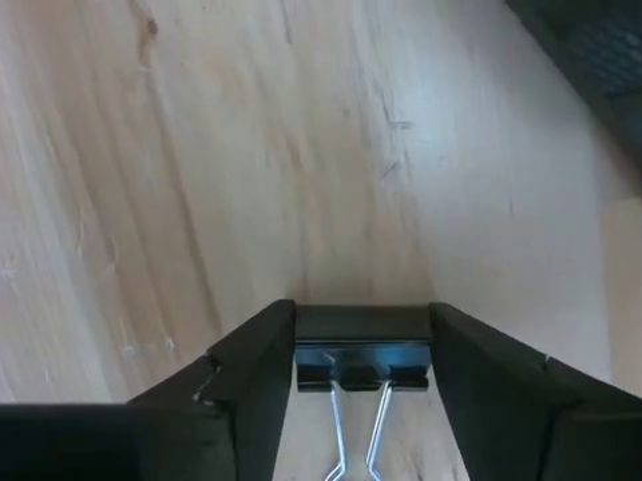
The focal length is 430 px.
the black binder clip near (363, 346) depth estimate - 0.092 m
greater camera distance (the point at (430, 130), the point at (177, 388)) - the point at (430, 130)
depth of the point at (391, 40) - 0.091 m
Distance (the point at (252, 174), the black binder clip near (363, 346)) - 0.045 m
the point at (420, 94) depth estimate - 0.093 m
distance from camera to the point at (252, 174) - 0.096 m
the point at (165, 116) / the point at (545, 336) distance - 0.101 m
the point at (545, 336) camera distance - 0.104 m
